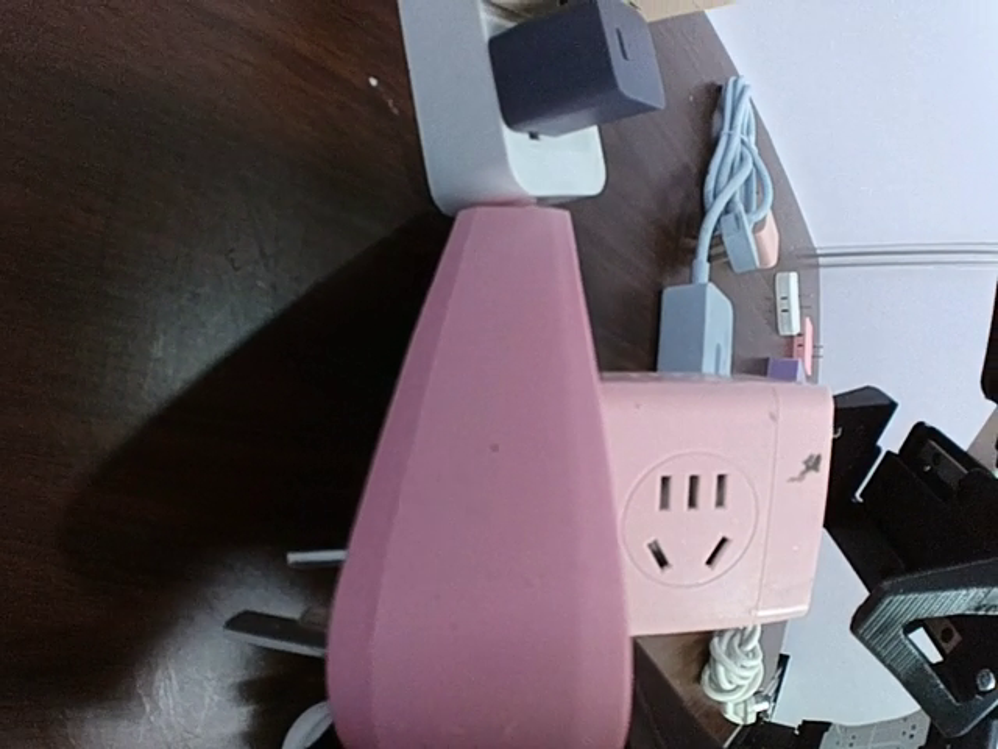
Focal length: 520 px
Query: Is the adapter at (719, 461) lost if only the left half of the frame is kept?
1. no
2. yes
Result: 2.
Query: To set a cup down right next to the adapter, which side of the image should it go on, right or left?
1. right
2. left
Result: 1.
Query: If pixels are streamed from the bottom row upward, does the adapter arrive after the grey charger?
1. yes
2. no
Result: 2.
